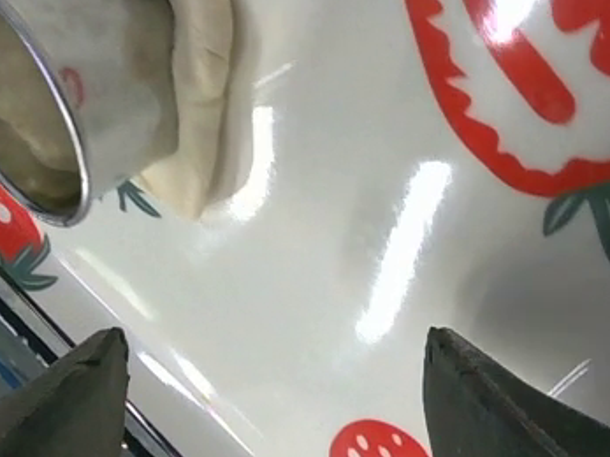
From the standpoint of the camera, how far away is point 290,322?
0.199 m

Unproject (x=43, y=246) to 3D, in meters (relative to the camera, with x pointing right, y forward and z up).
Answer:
(-0.101, 0.288, -0.007)

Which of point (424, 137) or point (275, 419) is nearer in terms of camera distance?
point (424, 137)

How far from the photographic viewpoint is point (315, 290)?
18.4 cm

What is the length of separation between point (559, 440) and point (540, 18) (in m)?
0.061

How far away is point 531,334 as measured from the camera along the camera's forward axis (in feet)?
0.474

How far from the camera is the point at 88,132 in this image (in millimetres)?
153

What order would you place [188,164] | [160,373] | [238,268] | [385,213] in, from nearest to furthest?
[385,213], [188,164], [238,268], [160,373]

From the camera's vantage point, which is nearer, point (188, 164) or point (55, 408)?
point (55, 408)

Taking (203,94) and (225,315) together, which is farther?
(225,315)

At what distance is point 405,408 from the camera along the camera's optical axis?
184 mm

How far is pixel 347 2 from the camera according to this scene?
5.30 inches

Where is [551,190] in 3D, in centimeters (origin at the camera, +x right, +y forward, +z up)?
(4.0, 12.6, 0.6)

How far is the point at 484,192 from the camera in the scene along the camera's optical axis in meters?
0.135

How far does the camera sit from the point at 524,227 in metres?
0.133

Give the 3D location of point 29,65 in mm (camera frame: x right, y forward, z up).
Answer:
(-66, 181, 39)

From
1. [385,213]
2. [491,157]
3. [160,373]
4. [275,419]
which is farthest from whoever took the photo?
[160,373]

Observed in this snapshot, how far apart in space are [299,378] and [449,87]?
4.23 inches

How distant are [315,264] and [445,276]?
3.7cm

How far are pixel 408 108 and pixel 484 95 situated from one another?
16 millimetres

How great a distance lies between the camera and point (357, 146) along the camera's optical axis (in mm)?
151

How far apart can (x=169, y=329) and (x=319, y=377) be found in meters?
0.069

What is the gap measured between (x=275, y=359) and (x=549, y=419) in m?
0.126
